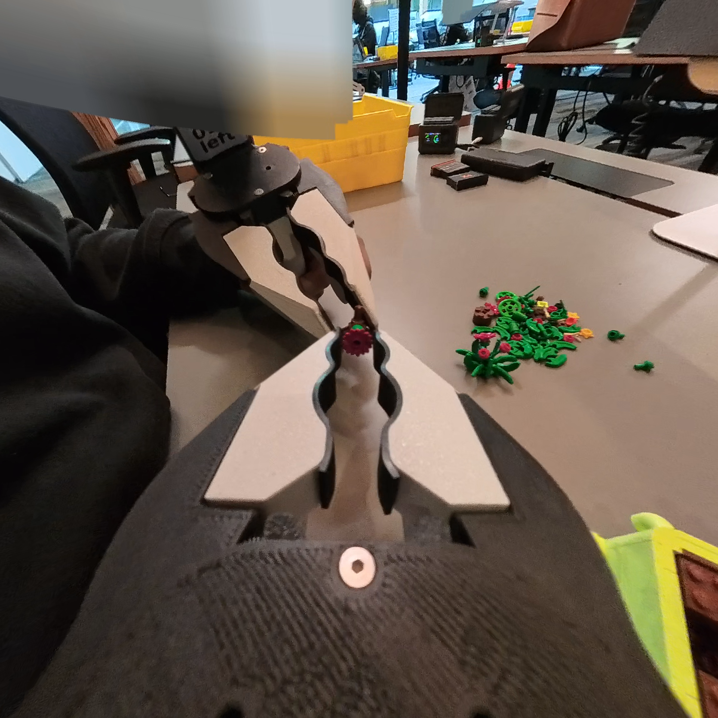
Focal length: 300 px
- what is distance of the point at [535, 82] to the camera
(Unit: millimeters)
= 1720
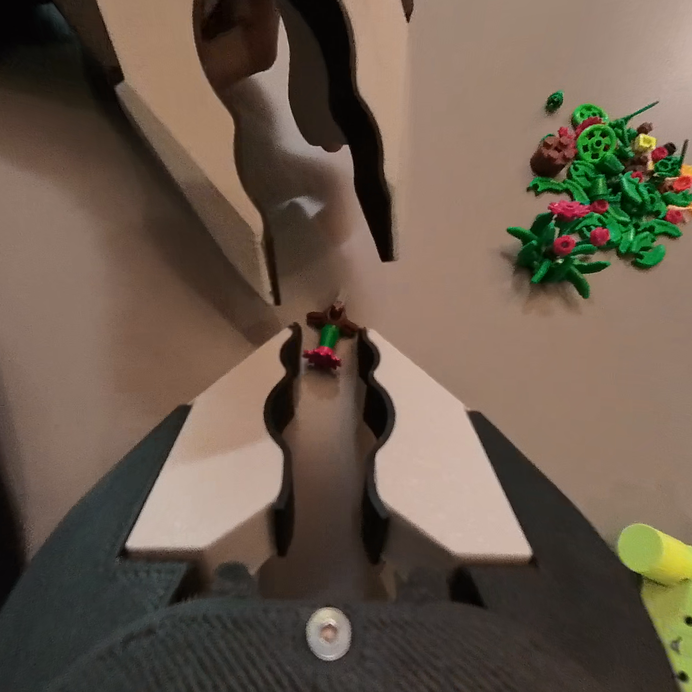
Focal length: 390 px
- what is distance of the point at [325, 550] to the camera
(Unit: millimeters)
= 133
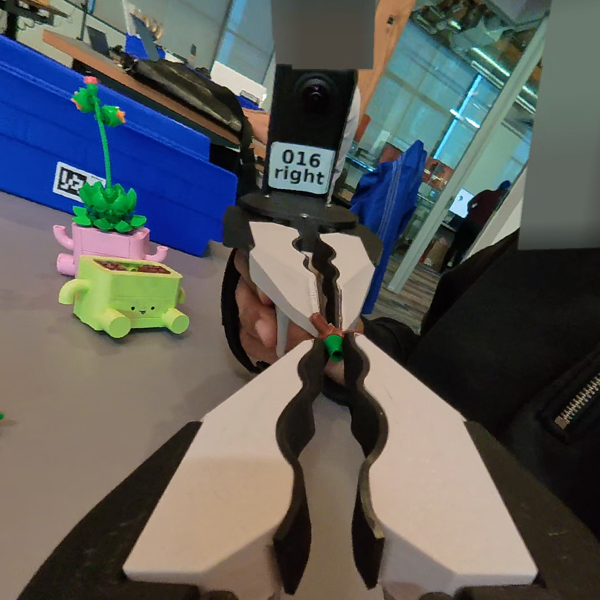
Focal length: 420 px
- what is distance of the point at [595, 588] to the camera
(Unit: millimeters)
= 52
